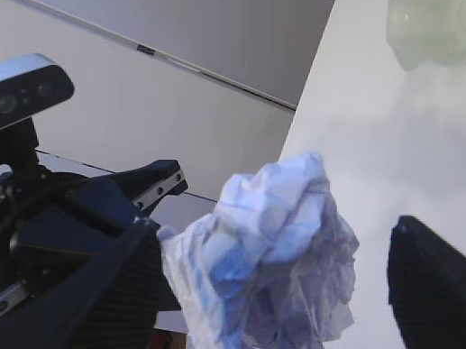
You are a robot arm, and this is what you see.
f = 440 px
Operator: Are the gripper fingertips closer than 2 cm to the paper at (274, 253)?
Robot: Yes.
